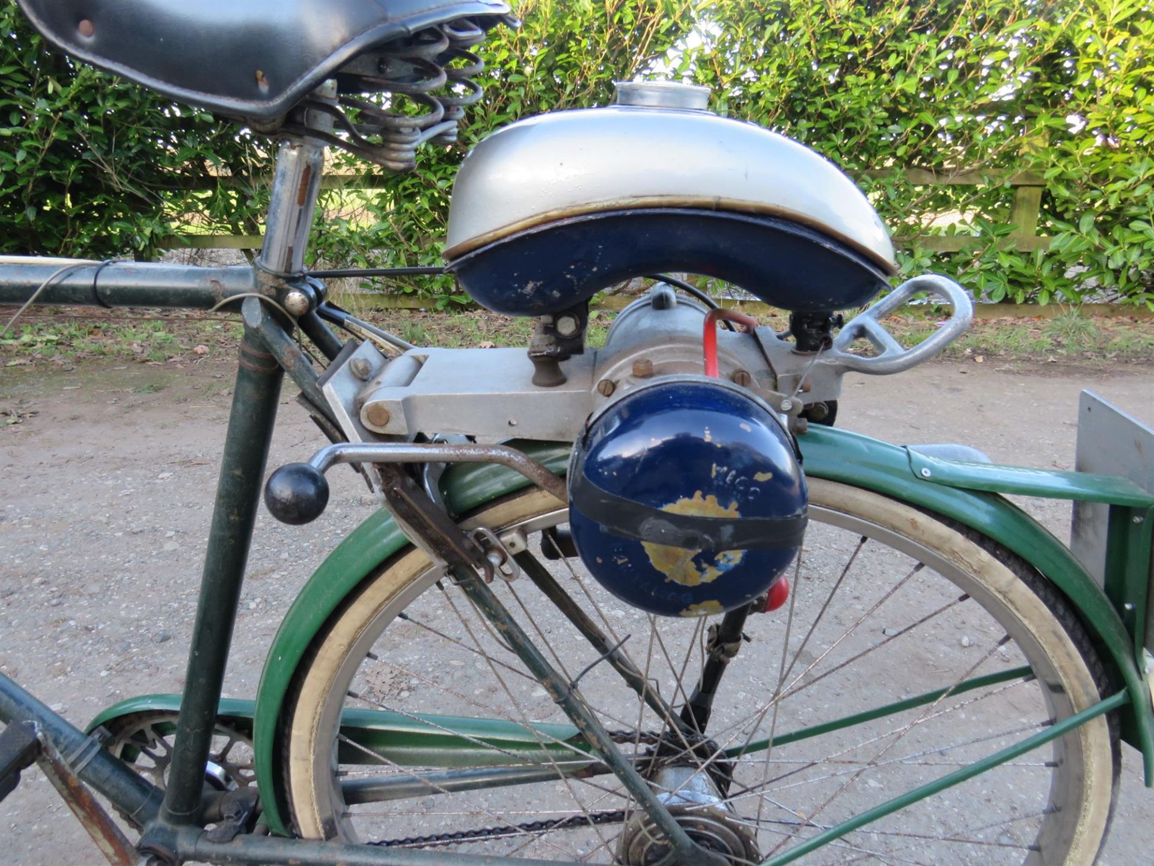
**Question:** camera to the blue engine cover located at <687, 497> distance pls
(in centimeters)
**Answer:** 80.2 centimeters

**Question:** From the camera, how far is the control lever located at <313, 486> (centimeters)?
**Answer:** 81.4 centimeters

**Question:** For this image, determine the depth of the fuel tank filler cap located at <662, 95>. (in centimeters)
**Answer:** 88.4 centimeters

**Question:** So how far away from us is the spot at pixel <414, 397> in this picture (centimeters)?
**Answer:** 91.0 centimeters

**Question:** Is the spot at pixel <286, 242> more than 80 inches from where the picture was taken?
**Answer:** no

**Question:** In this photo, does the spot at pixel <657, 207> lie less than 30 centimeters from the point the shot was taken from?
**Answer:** no

